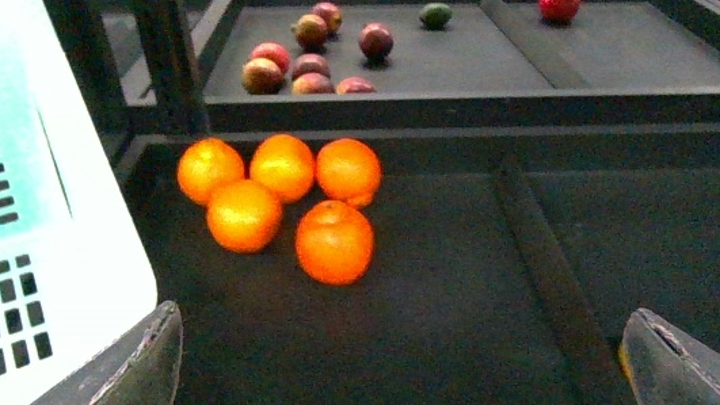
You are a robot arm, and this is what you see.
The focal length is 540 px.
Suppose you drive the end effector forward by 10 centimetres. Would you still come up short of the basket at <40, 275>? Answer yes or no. yes
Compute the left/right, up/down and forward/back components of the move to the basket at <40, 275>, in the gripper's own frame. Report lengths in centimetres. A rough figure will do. left: 25, down: 18 and forward: 25
